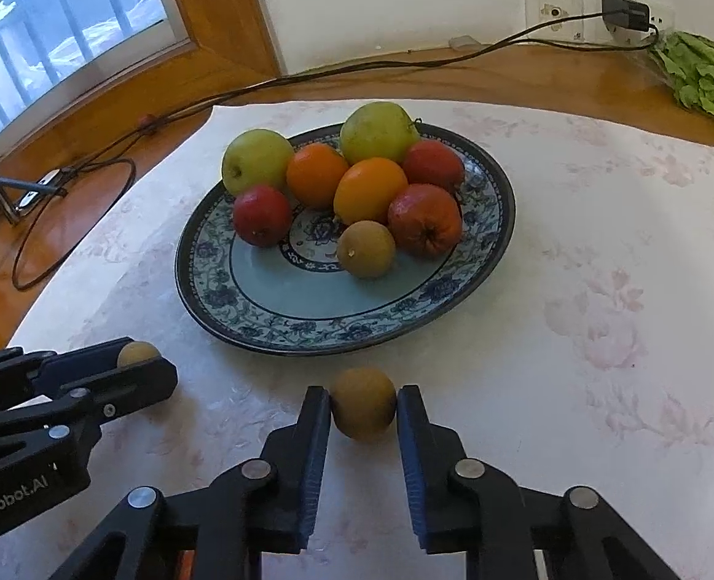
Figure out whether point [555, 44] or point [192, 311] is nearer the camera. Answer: Point [192, 311].
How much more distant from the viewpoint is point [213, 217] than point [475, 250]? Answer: 5.3 cm.
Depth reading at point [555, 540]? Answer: 5.9 cm.
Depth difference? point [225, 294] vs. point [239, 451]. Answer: 4.3 cm.
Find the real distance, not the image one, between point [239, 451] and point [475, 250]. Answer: 12.8 cm.
